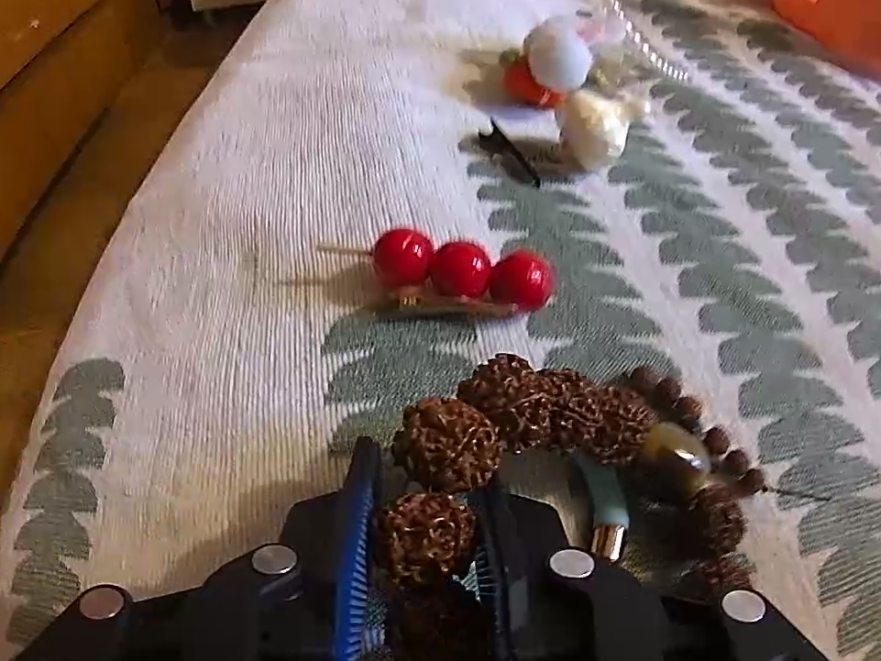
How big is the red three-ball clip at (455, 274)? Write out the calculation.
True size ≈ 5.4 cm
Opposite edges: (374, 267), (554, 283)
Size in the image = √((554 − 374)² + (283 − 267)²) = 181 px
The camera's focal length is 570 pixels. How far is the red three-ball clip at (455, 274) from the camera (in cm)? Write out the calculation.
Depth = focal length × true size / size in the image = 570 × 5.4 / 181 = 17.0 cm
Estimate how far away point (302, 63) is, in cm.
30.7
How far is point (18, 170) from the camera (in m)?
0.740
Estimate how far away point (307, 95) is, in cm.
27.7
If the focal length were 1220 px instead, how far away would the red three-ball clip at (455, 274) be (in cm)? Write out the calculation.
Depth = focal length × true size / size in the image = 1220 × 5.4 / 181 = 36.4 cm
